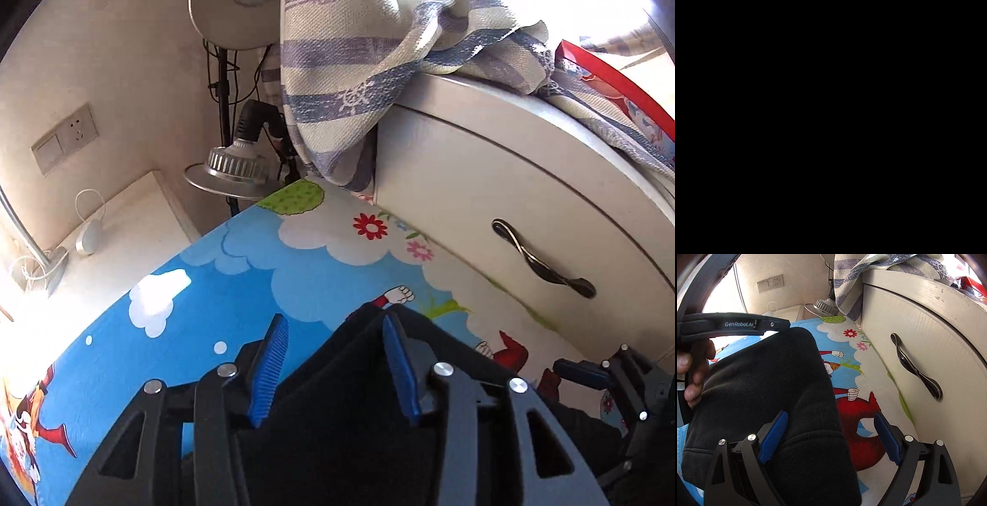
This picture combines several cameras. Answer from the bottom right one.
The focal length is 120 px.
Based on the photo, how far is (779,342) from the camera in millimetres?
150

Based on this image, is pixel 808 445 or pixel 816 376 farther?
pixel 816 376

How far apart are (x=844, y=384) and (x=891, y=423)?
0.317 ft

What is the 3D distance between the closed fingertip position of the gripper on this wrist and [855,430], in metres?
0.043

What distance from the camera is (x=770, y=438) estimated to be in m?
0.070

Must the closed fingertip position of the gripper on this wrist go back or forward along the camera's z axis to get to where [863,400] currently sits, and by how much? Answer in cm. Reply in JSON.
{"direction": "forward", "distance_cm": 4.5}

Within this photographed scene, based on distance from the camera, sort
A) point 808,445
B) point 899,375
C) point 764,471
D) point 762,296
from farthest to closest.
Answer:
1. point 762,296
2. point 899,375
3. point 808,445
4. point 764,471

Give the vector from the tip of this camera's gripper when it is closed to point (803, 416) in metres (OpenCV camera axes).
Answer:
(-0.025, -0.009, -0.036)

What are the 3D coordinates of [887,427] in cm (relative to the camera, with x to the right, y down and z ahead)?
(4.4, 3.6, 8.5)

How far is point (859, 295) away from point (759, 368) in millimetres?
278

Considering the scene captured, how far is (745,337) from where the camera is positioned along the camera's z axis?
1.118 ft

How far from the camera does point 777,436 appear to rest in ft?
0.264

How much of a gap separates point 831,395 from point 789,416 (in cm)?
4.5

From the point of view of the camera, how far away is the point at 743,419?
0.322 feet

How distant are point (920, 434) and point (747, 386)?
241 millimetres

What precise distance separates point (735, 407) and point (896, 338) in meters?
0.241

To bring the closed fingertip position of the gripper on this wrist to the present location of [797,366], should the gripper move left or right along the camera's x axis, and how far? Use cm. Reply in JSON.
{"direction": "left", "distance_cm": 4.1}

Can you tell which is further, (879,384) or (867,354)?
(867,354)

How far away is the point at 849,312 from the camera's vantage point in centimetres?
28.0

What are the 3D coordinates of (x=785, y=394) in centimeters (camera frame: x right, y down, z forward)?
(-4.9, 1.2, 11.6)

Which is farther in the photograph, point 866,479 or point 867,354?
point 867,354

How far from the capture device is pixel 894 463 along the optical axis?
0.115 meters

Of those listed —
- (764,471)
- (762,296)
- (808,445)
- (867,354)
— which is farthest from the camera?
(762,296)

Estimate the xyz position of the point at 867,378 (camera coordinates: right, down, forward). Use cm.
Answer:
(5.8, -0.7, 20.0)

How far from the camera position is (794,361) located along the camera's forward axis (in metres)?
0.134

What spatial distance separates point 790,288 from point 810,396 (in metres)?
0.769

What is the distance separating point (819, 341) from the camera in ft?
0.901
